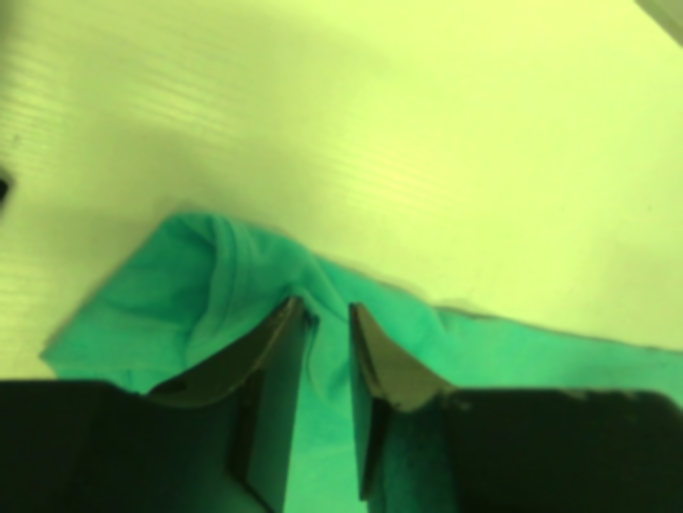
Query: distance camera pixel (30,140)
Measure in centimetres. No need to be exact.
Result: about 13 centimetres
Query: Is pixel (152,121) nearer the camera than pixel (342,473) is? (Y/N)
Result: Y
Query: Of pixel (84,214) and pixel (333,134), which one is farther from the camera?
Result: pixel (333,134)
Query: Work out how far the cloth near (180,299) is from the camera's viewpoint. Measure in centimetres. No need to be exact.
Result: about 16 centimetres
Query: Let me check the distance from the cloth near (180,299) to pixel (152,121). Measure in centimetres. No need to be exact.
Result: about 6 centimetres
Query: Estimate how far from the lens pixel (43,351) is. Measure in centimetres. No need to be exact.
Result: about 15 centimetres
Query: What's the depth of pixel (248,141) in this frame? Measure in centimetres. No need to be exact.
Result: about 16 centimetres
